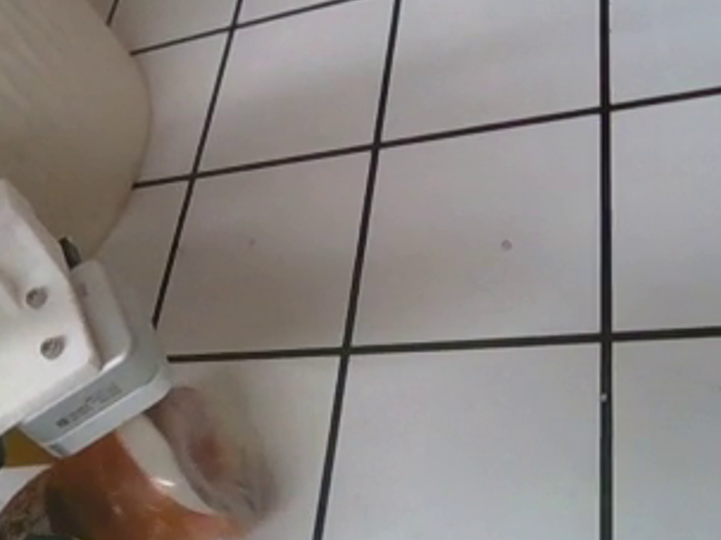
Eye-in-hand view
> How far into the scene is the point at (70, 51), counting from the camera?
It's about 17.1 inches away.
> Quick sanity check: the point at (155, 65) more than 10 inches out from the camera?
yes
> Please estimate how far the point at (315, 441) lies from the point at (179, 124).
Around 8.1 inches, point to point.
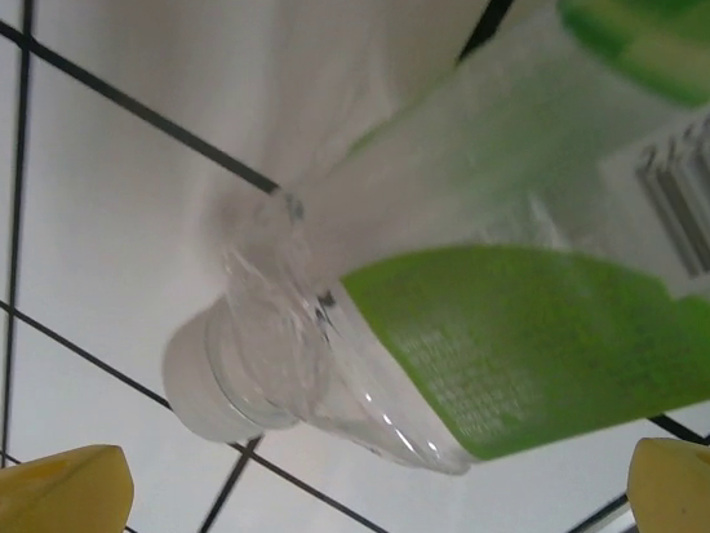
> How far into the scene is the point at (551, 110), counting from the camera?
It's about 2.0 inches away.
> Quick sanity check: the point at (304, 212) more than 6 inches out from the camera?
no
> Please estimate how far the point at (285, 48) lies from the point at (304, 212).
Around 2.2 inches, point to point.
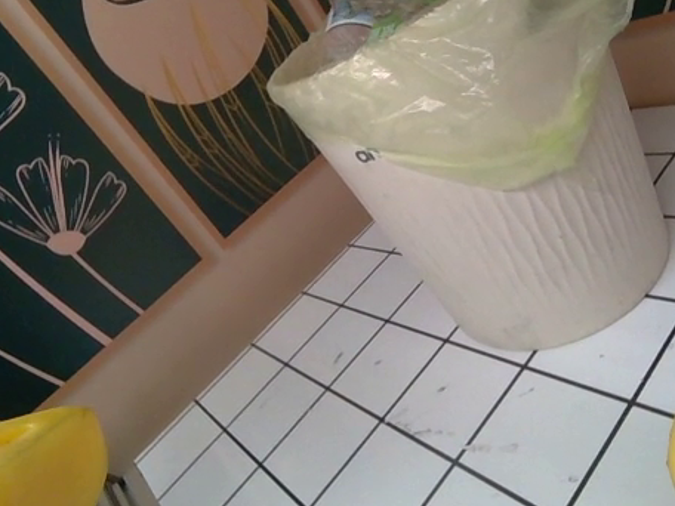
> How far into the scene is the point at (289, 120), counting from the camera?
It's about 35.2 inches away.
> Quick sanity check: the point at (672, 361) more than 30 inches out from the camera?
no
> Please estimate how far the point at (672, 361) lies from the point at (173, 307).
Around 24.6 inches, point to point.
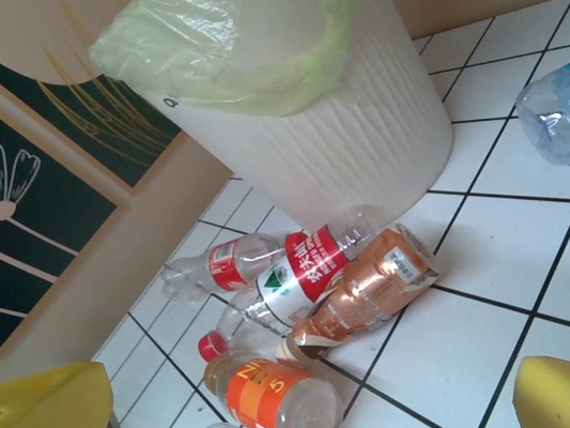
> How far into the scene is the point at (404, 121), counting from the camera?
It's about 15.3 inches away.
> Quick sanity check: the point at (503, 254) more than 8 inches out from the camera?
yes
> Please estimate how far the point at (221, 344) lies from the point at (436, 78).
Around 16.9 inches, point to point.
